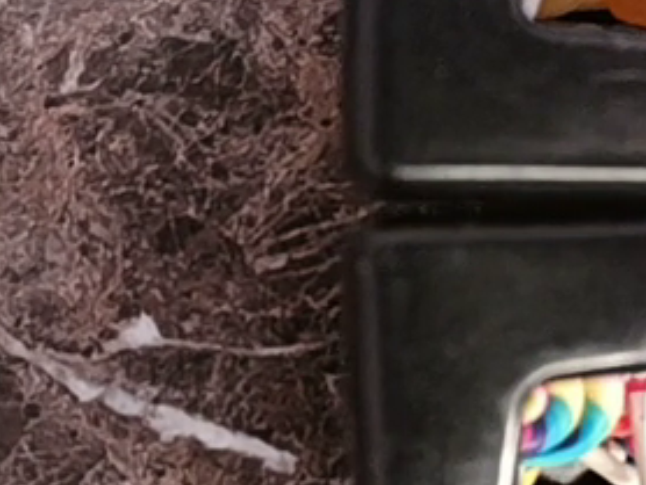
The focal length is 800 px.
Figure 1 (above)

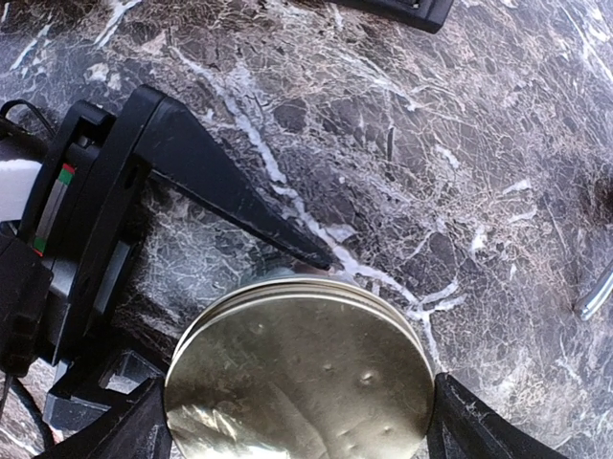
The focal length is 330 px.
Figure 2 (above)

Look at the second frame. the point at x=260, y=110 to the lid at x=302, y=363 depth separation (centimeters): 6.6
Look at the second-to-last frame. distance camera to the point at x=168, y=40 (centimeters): 16.4
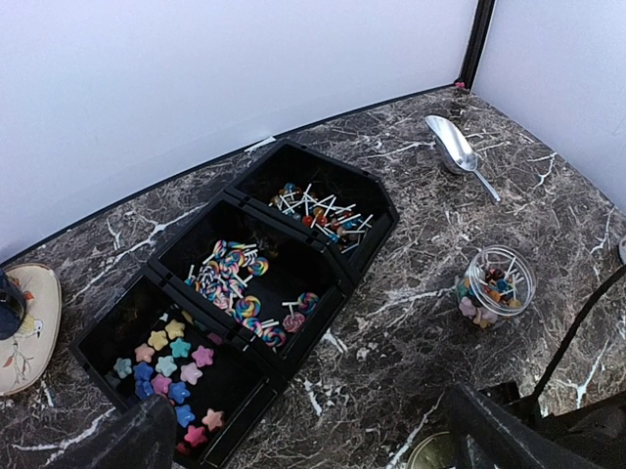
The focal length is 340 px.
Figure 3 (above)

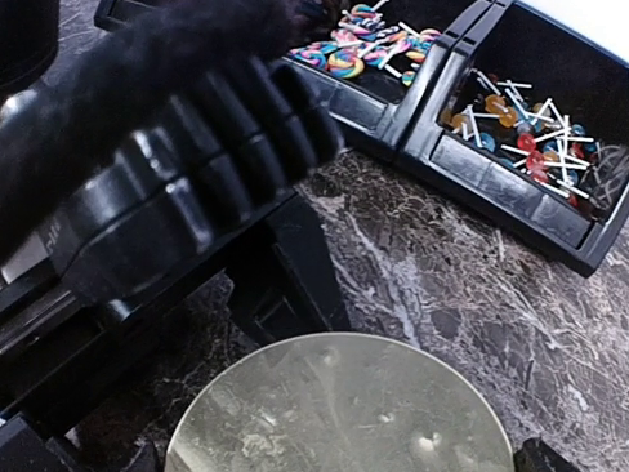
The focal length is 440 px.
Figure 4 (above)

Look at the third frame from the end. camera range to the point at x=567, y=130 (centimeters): 15.5
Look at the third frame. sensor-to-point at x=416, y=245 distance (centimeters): 42.3
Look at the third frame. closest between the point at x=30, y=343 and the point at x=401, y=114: point at x=30, y=343
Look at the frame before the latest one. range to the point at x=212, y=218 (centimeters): 36.9
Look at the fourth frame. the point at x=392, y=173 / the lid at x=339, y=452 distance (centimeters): 18.9
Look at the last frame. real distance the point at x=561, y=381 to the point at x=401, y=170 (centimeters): 14.8
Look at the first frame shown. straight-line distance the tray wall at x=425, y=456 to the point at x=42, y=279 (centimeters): 12.7
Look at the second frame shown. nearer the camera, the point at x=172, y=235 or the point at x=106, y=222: point at x=106, y=222
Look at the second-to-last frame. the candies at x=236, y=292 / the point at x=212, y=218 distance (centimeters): 8.7
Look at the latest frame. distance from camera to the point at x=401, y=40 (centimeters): 31.9
